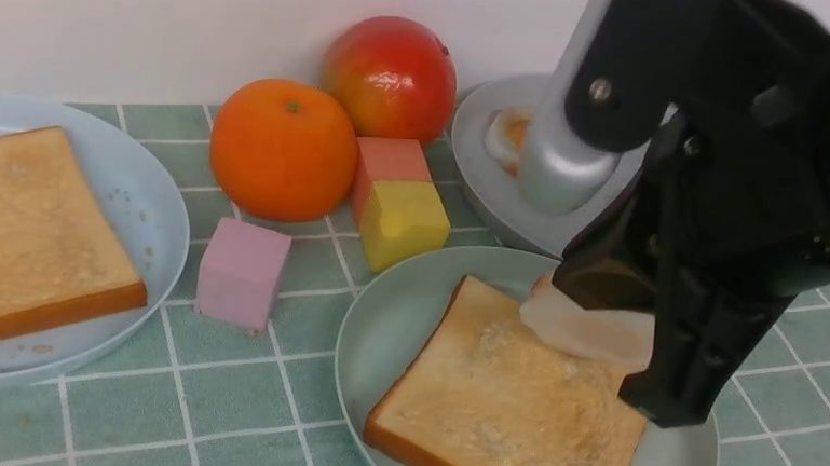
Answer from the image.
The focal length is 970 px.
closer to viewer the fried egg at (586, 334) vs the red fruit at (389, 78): fried egg
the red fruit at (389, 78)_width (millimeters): 76
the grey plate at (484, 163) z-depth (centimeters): 58
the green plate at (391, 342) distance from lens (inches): 19
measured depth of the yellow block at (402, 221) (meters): 0.49
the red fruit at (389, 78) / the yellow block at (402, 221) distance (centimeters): 9
